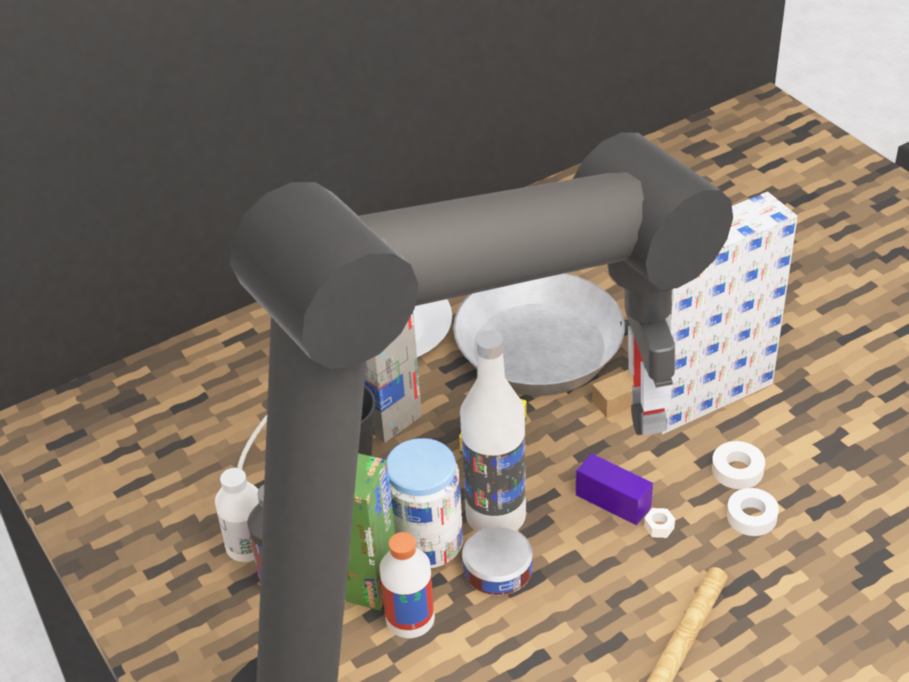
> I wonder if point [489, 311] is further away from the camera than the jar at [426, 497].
Yes.
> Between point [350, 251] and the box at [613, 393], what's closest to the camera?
Point [350, 251].
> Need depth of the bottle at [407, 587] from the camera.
1.65 meters.
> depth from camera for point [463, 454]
1.76 meters.
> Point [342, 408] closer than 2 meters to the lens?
Yes.
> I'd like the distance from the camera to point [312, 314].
1.11 meters.
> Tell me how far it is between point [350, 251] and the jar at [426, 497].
0.65 meters.
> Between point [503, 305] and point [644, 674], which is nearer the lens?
Point [644, 674].
